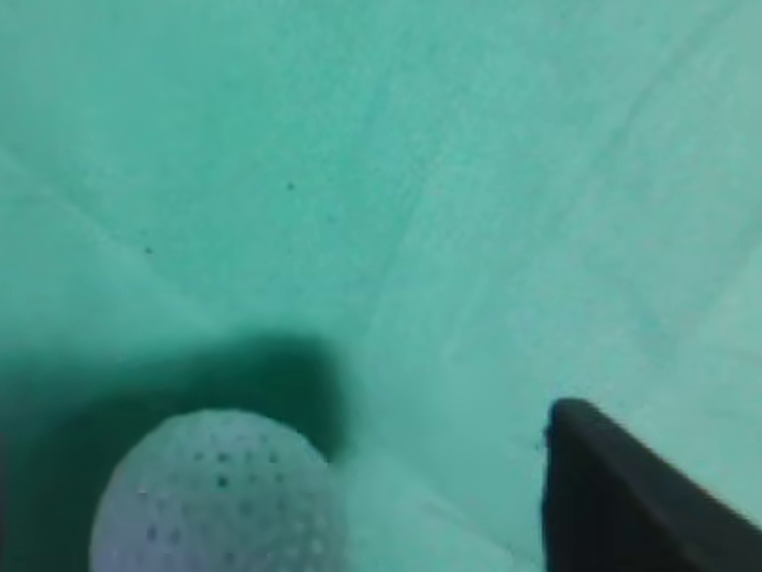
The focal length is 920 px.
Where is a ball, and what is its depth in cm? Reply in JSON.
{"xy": [213, 539], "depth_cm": 14.2}
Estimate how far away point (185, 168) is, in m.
0.175
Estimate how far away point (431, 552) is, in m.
0.176
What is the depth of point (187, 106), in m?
0.175
